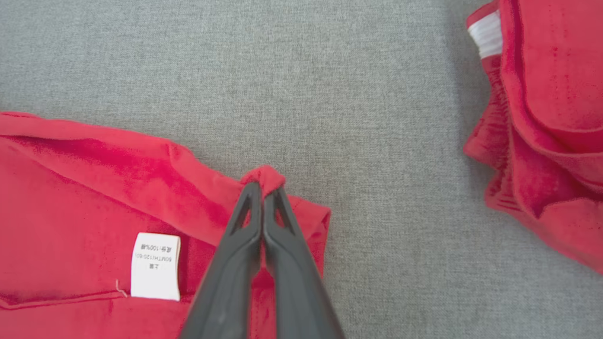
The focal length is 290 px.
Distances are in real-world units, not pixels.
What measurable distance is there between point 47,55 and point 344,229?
0.747ft

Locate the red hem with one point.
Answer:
(262,178)

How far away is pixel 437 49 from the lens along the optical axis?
6.45 inches

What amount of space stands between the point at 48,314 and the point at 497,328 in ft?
0.714

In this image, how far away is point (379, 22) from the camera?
0.170m

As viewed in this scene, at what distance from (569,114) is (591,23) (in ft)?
0.128

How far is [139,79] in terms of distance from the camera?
169 mm

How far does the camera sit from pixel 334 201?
5.86 inches

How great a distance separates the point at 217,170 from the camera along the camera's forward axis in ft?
0.504

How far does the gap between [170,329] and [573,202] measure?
0.560ft

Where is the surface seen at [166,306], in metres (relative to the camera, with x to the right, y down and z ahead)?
(-0.065, 0.066, 0.136)

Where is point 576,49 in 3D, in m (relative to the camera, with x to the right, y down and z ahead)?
(0.103, -0.045, 0.112)

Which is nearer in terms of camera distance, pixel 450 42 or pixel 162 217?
pixel 162 217

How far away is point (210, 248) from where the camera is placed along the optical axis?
0.140 m

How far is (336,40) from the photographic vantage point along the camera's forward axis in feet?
0.550

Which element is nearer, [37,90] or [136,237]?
[136,237]

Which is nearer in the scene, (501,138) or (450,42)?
(501,138)

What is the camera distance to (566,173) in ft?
0.363
